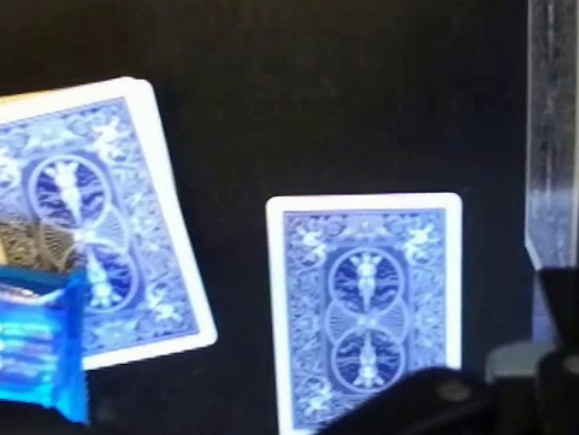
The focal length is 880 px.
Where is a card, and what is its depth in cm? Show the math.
Pixel: (360, 246)
Edge pixels: (273, 320), (460, 310)
Apparent size = √((460 - 273)² + (320 - 310)²) = 187 px
Physical size ≈ 6.6 cm
Distance from the camera = focal length · physical size / apparent size = 880 · 6.6 / 187 = 31.1 cm
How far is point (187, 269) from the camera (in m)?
0.29
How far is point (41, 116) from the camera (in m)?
0.28
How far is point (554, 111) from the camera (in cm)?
17.7
